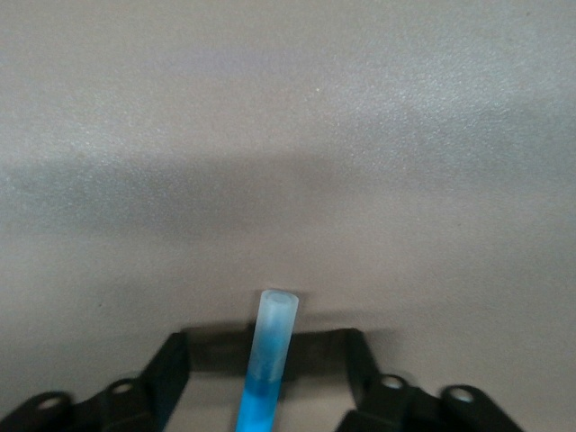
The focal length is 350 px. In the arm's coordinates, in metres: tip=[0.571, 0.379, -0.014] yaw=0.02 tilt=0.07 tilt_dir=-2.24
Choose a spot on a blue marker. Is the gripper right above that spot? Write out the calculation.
Blue marker: at (279, 305)
Where the gripper would land: (267, 344)
Offset right in the picture ≈ 0.008 m
Offset up in the picture ≈ 0.028 m
Picture right, in the arm's axes = (cos(yaw), sin(yaw)) = (cos(0.02), sin(0.02)) = (1.000, 0.020)
Picture up, in the arm's axes = (-sin(yaw), cos(yaw)) = (-0.020, 1.000)
Move = offset right × picture right + offset up × picture up = 0.008 × (1.000, 0.020) + 0.028 × (-0.020, 1.000) = (0.007, 0.028) m
New position = tip + move = (0.571, 0.379) + (0.007, 0.028) = (0.578, 0.407) m
Distance to move = √(0.007² + 0.028²) = 0.029 m
Lined up (within 0.02 m)? 0.029 ≥ 0.02, so no
